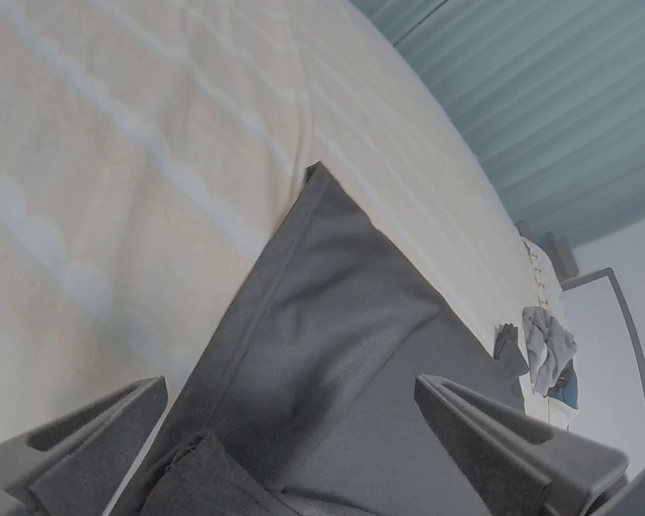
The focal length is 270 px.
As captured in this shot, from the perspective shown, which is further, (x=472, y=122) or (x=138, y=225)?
(x=472, y=122)

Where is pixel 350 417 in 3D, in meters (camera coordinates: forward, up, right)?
(0.150, -0.096, 0.018)

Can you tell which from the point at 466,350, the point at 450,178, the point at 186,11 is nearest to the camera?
the point at 186,11

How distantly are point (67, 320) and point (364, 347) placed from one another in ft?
0.53

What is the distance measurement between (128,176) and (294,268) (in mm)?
101

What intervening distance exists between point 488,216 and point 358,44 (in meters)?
0.57

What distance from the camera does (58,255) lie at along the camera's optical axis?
80 mm

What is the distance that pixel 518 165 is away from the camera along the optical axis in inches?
52.68

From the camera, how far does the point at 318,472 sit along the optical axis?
0.404 ft

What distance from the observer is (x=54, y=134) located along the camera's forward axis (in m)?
0.09

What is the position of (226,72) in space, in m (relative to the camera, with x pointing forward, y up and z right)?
(0.188, 0.155, -0.077)

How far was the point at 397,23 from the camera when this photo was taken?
1.03 m

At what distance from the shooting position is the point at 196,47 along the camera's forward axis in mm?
174

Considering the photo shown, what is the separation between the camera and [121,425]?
54 millimetres

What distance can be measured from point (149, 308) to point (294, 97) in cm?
22.6

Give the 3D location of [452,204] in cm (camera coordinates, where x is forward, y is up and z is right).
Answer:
(47.2, 9.6, 23.9)

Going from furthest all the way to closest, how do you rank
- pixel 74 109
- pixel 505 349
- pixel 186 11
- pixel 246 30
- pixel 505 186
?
pixel 505 186 > pixel 505 349 > pixel 246 30 > pixel 186 11 > pixel 74 109

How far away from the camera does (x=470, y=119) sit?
1.26 meters

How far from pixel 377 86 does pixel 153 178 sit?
18.81 inches

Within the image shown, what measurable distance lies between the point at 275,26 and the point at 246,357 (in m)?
0.39

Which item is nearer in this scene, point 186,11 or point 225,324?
point 225,324

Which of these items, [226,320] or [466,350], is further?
[466,350]

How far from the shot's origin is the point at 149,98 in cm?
13.1
